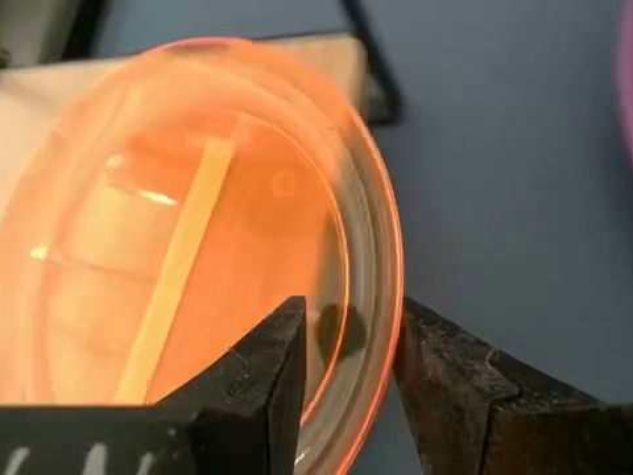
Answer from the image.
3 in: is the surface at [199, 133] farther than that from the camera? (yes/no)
yes
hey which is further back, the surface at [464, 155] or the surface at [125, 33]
the surface at [125, 33]
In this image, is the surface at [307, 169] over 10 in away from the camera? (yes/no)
no
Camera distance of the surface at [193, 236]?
approx. 5.6 in
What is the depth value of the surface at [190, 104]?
approx. 6.0 in
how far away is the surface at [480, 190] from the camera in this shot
approx. 5.9 in
